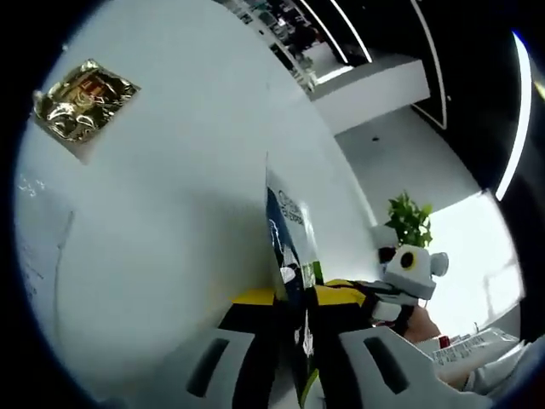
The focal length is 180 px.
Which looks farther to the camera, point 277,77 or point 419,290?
point 277,77

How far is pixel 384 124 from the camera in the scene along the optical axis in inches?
107.80

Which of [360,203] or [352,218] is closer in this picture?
[352,218]

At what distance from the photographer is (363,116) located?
235.2 cm

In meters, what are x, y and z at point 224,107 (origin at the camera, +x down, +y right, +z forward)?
(-0.102, -0.066, 0.150)

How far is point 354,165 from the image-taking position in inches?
110.51

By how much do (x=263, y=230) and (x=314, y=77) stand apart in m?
5.237

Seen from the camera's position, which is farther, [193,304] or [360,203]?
[360,203]

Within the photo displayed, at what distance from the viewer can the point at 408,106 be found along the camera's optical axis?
2.640m

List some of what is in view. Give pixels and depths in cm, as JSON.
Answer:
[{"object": "table", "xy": [187, 170], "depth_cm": 9.6}]

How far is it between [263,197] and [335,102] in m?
2.642

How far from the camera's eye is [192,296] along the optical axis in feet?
0.234

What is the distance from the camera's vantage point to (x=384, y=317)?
0.146 m

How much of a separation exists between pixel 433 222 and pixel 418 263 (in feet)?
7.706

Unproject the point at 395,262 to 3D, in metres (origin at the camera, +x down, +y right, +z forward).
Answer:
(0.074, 0.147, 0.215)

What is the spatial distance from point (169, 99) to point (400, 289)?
31.8 cm

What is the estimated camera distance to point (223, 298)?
86mm

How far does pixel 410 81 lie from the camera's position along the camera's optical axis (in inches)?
66.48
